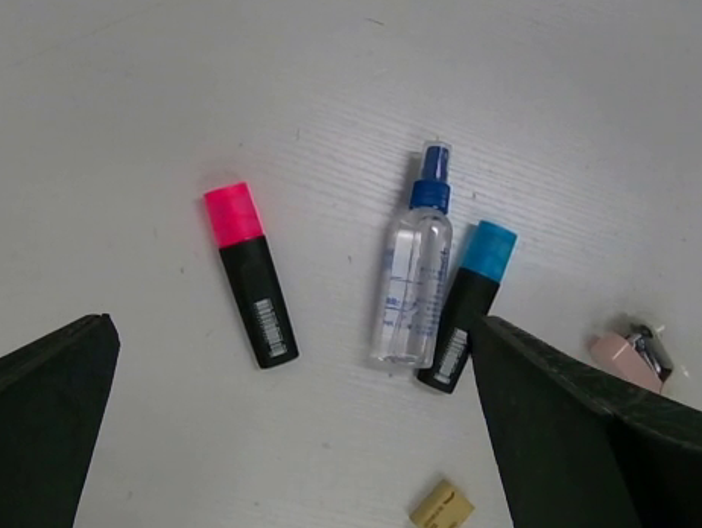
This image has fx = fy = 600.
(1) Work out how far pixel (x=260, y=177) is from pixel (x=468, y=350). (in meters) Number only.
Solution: 0.161
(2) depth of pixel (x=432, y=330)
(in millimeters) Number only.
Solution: 345
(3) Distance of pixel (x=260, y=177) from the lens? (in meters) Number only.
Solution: 0.347
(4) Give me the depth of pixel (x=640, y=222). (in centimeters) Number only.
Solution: 40.2
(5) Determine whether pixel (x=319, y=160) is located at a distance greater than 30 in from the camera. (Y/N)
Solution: N
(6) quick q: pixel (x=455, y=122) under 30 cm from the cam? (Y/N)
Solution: N
